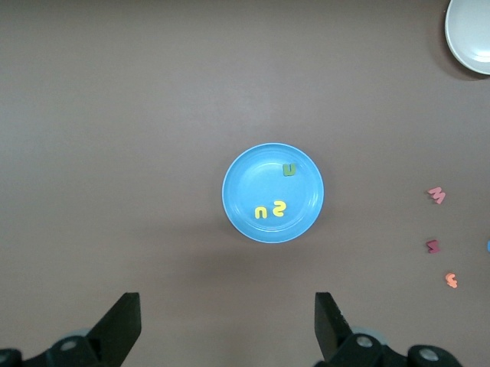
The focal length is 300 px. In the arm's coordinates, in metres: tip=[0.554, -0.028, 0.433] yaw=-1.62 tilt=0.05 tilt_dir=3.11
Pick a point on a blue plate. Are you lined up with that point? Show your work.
Blue plate: at (272, 183)
Spot straight below the gripper: (242, 188)
Error right in the picture ≈ 0.061 m
Error up in the picture ≈ 0.008 m
Picture right, in the arm's axes = (cos(yaw), sin(yaw)) = (cos(-1.62), sin(-1.62)) = (-0.049, -0.999)
Picture up, in the arm's axes = (-sin(yaw), cos(yaw)) = (0.999, -0.049)
Move = error right × picture right + error up × picture up = 0.061 × (-0.049, -0.999) + 0.008 × (0.999, -0.049) = (0.005, -0.061) m
Goal = tip + move = (0.554, -0.028) + (0.005, -0.061) = (0.559, -0.089) m
Length of the move = √(0.005² + (-0.061)²) = 0.061 m
Lined up (within 0.02 m)? 0.061 ≥ 0.02, so no
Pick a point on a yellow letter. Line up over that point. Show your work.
Yellow letter: at (281, 206)
Spot straight below the gripper: (242, 188)
Error right in the picture ≈ 0.077 m
Error up in the picture ≈ -0.037 m
Picture right, in the arm's axes = (cos(yaw), sin(yaw)) = (cos(-1.62), sin(-1.62)) = (-0.049, -0.999)
Picture up, in the arm's axes = (-sin(yaw), cos(yaw)) = (0.999, -0.049)
Move = error right × picture right + error up × picture up = 0.077 × (-0.049, -0.999) + (-0.037) × (0.999, -0.049) = (-0.041, -0.075) m
Goal = tip + move = (0.554, -0.028) + (-0.041, -0.075) = (0.513, -0.103) m
Length of the move = √((-0.041)² + (-0.075)²) = 0.085 m
Lined up before moving (within 0.02 m)? 0.085 ≥ 0.02, so no
